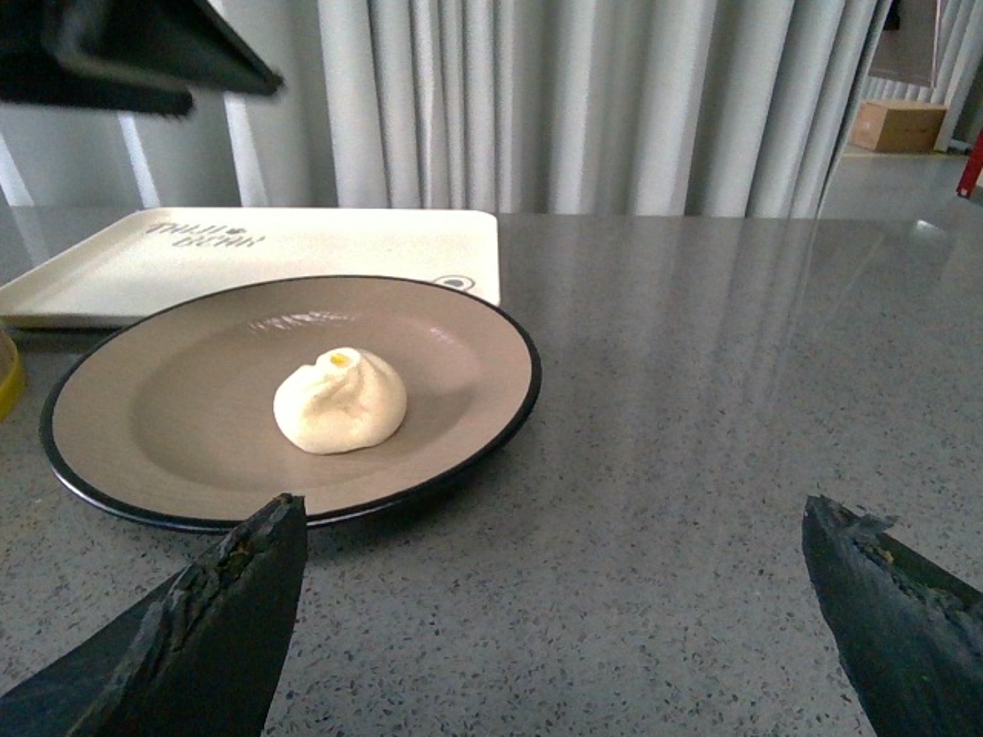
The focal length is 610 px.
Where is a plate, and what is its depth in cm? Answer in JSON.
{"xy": [185, 430], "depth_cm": 29.3}
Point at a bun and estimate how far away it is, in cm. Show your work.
Location: (337, 403)
Edge pixels: (274, 415), (404, 387)
Span in the image = √((404 − 274)² + (415 − 387)²) = 133 px
Actual span ≈ 6.0 cm
Depth = focal length × actual span / span in the image = 610 × 6.0 / 133 = 27.5 cm
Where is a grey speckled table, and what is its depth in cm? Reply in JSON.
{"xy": [739, 399], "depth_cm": 36.7}
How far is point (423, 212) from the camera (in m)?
0.656
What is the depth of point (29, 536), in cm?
26.3
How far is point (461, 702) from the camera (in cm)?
20.0
